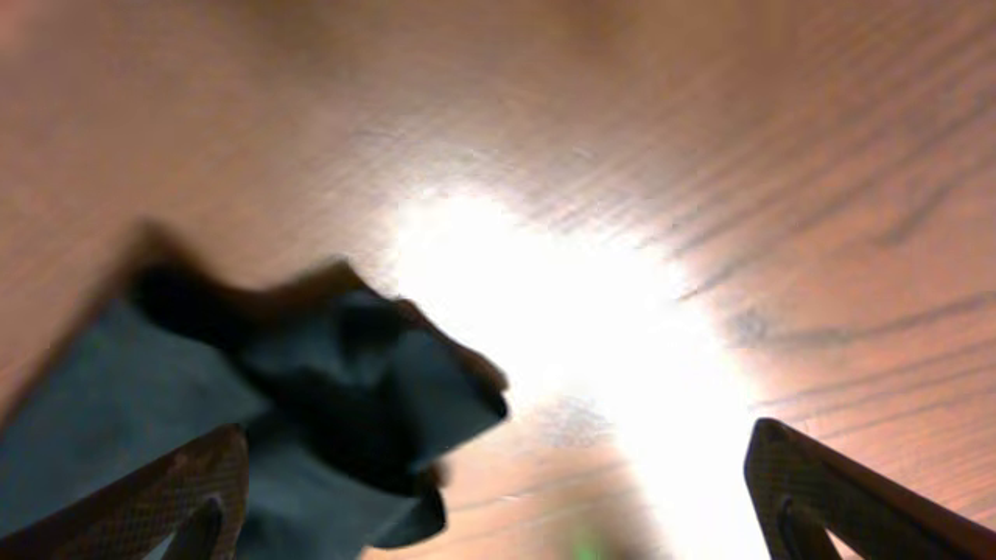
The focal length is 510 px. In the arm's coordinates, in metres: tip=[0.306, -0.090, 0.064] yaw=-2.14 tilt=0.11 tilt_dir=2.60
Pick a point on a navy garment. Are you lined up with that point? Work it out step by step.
Navy garment: pixel (350, 394)
Spot straight below the gripper: (493, 257)
Offset right in the picture ~ -0.053 m
Offset up in the picture ~ -0.056 m
Picture right, in the arm's axes = (cos(yaw), sin(yaw)) = (cos(-2.14), sin(-2.14)) = (-0.539, -0.842)
Picture up, in the arm's axes = (-sin(yaw), cos(yaw)) = (0.842, -0.539)
Move = offset right * picture right + offset up * picture up = -0.053 * (-0.539, -0.842) + (-0.056) * (0.842, -0.539) = (-0.019, 0.075) m
New position = tip + move = (0.306, -0.090) + (-0.019, 0.075) = (0.287, -0.015) m
Length of the move = sqrt((-0.019)**2 + 0.075**2) = 0.077 m
Lined up (within 0.02 m)? 0.077 >= 0.02, so no
